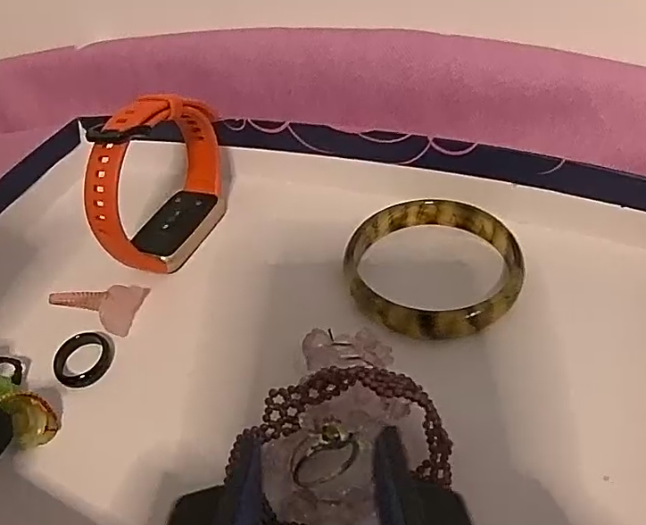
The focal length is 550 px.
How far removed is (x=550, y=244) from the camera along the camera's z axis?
0.620ft

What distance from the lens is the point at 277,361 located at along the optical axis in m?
0.168

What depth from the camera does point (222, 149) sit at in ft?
0.797

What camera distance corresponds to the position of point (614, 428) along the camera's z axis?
135 mm

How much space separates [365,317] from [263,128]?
0.099 metres

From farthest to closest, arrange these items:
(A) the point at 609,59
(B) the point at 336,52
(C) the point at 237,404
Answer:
(B) the point at 336,52, (A) the point at 609,59, (C) the point at 237,404

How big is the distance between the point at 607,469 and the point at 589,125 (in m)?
0.168

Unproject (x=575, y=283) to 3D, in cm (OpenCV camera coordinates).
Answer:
(8.7, 0.6, 17.6)

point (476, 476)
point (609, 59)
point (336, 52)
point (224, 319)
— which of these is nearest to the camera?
point (476, 476)

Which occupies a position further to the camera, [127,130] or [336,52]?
[336,52]

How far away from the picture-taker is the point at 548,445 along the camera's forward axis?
0.135 m

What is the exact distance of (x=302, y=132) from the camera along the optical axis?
0.222 metres

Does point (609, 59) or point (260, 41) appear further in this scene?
point (260, 41)

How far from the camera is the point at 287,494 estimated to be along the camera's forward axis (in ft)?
0.420

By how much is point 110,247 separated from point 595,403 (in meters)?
0.168

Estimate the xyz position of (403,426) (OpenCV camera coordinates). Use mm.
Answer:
(21, 42, 135)

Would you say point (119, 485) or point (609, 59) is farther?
point (609, 59)

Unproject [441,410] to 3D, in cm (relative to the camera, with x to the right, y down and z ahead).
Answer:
(3.3, 4.1, 14.8)

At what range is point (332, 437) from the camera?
0.133 m

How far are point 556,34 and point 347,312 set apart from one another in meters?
0.178

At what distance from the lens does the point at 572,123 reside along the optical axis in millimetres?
236

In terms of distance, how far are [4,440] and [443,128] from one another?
23.4cm

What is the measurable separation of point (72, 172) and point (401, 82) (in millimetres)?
178
